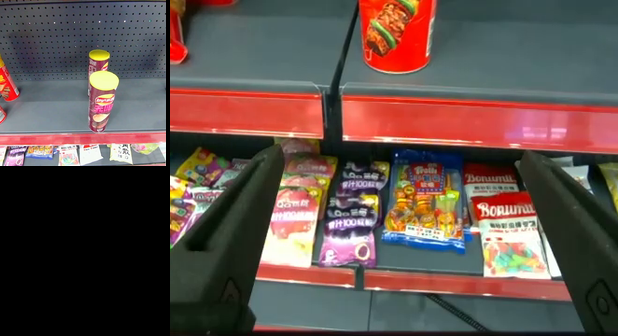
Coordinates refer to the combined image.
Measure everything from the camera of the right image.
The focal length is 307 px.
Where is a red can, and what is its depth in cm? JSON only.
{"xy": [398, 35], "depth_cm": 25.0}
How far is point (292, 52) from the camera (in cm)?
30.4
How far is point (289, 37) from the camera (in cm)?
32.4
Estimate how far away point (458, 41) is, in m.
0.313
